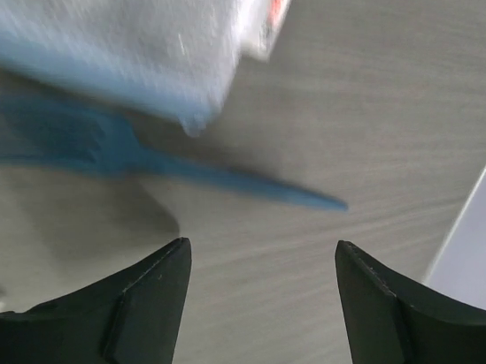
I need to move sideways to line up with the blue fork at (x=29, y=129), and the move is 7 cm to the left.
